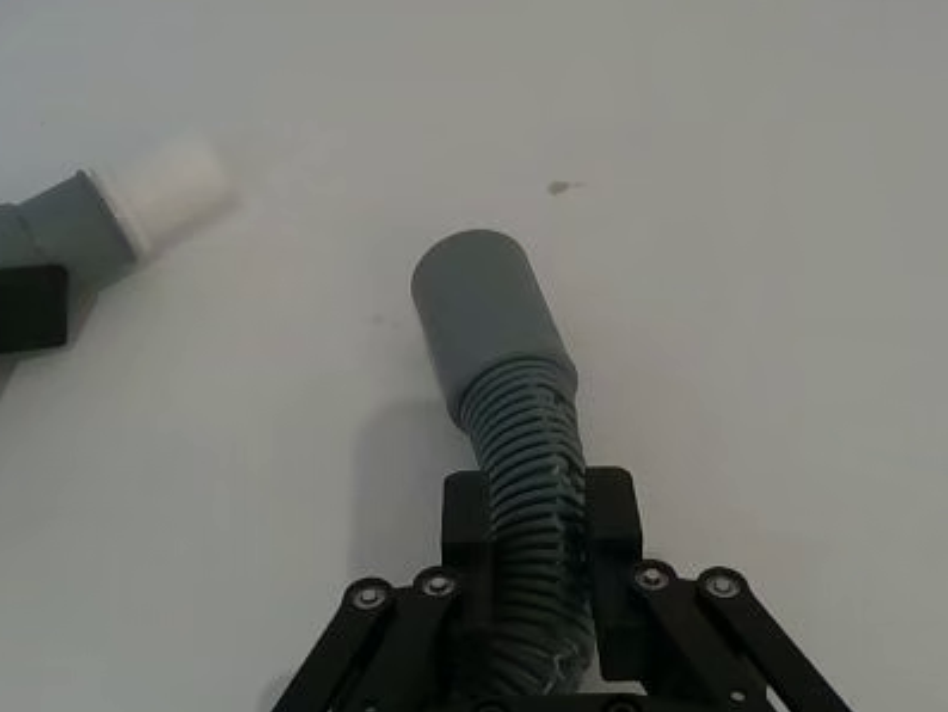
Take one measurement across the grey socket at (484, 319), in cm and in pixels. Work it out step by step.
True size: about 2.5 cm
Edges: (426, 339), (544, 300)
Size in the image = sqrt((544 - 426)^2 + (339 - 300)^2) = 124 px
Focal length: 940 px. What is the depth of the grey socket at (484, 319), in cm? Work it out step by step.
Depth = focal length * true size / size in the image = 940 * 2.5 / 124 = 19.0 cm
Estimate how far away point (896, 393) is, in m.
0.20
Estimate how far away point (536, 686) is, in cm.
15.8
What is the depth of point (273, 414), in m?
0.20
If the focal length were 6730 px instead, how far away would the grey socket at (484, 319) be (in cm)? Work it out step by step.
Depth = focal length * true size / size in the image = 6730 * 2.5 / 124 = 135.7 cm
